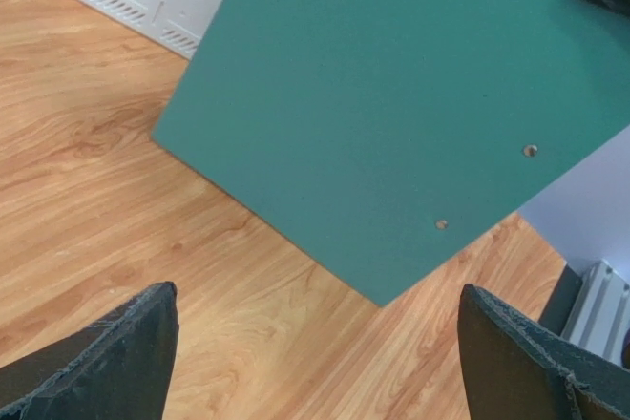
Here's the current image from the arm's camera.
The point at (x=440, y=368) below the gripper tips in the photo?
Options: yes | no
yes
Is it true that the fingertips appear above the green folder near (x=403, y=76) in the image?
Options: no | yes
no
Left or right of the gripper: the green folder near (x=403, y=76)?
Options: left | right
right
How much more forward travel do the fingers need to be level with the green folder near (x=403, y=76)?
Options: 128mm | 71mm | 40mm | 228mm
228mm
